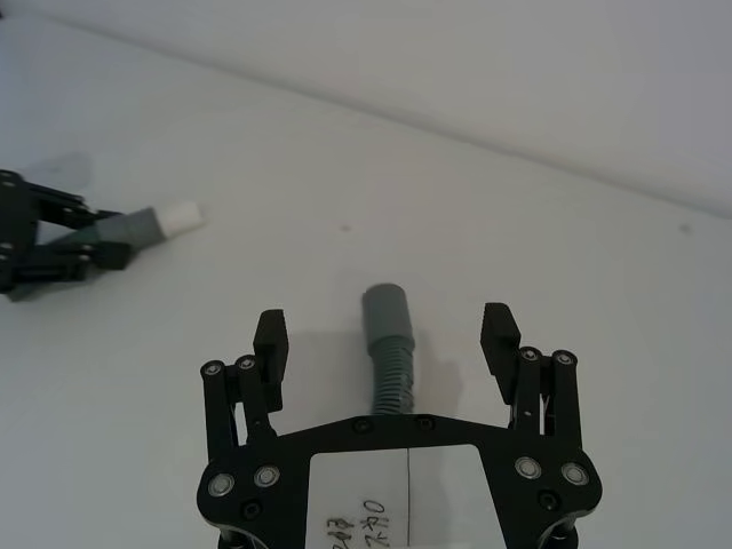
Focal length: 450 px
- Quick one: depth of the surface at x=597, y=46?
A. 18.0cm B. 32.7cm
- B
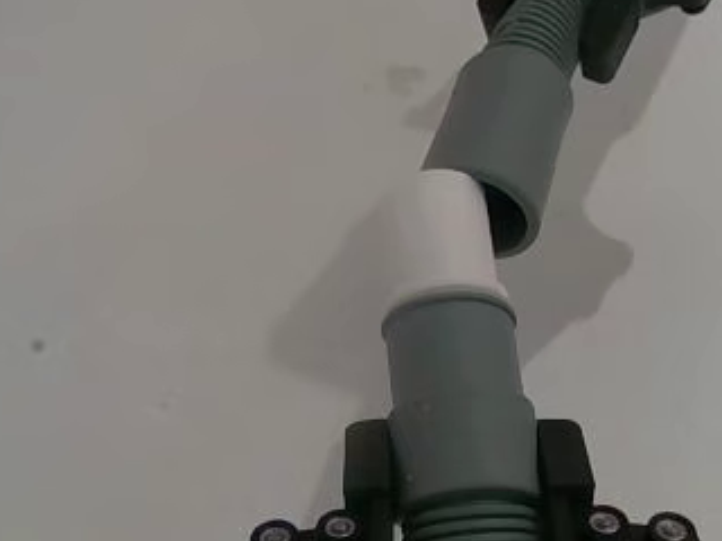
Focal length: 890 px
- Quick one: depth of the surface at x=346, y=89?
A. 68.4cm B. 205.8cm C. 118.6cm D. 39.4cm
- D
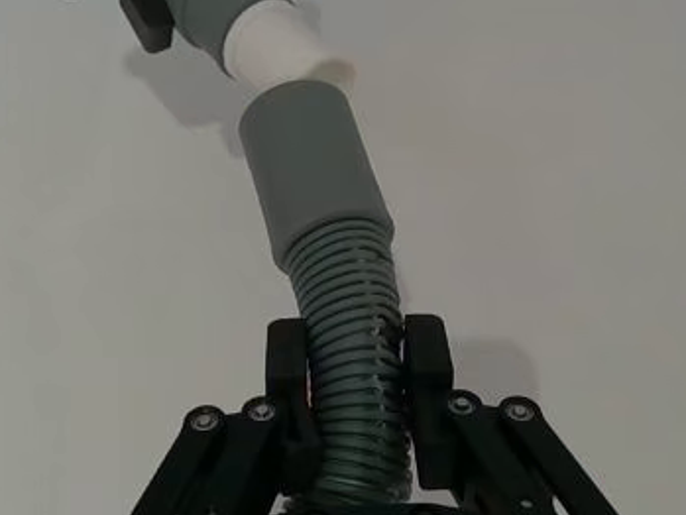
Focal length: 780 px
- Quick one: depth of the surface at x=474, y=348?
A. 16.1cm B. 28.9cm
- B
